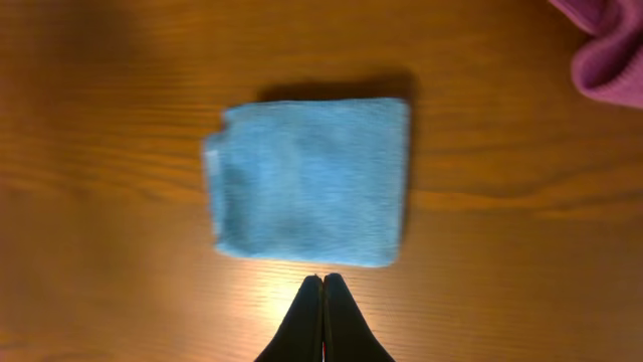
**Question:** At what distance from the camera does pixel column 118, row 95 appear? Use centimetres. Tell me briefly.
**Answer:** Relative to the camera, pixel column 118, row 95 sits at a depth of 31.0 cm.

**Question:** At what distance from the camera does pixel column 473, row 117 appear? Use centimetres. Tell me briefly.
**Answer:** Relative to the camera, pixel column 473, row 117 sits at a depth of 24.3 cm.

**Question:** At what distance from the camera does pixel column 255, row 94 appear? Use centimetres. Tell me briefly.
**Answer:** Relative to the camera, pixel column 255, row 94 sits at a depth of 27.9 cm.

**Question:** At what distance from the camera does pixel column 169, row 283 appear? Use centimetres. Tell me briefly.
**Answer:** Relative to the camera, pixel column 169, row 283 sits at a depth of 32.8 cm.

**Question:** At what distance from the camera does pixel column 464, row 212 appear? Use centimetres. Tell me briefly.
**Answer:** Relative to the camera, pixel column 464, row 212 sits at a depth of 25.4 cm.

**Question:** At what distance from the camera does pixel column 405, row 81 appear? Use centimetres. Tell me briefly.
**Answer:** Relative to the camera, pixel column 405, row 81 sits at a depth of 25.0 cm.

